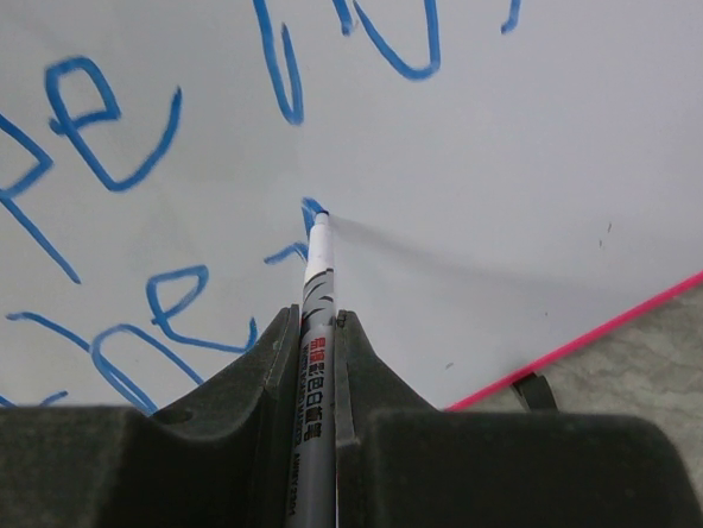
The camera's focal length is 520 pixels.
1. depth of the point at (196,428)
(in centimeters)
The depth is 6.4 cm.
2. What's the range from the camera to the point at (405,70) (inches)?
Its depth is about 6.4 in.
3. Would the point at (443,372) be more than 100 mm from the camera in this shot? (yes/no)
yes
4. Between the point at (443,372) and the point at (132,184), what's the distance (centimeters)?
About 16.3 cm, straight-line.
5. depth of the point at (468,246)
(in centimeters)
20.8 cm or so.
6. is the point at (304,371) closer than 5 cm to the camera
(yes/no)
no
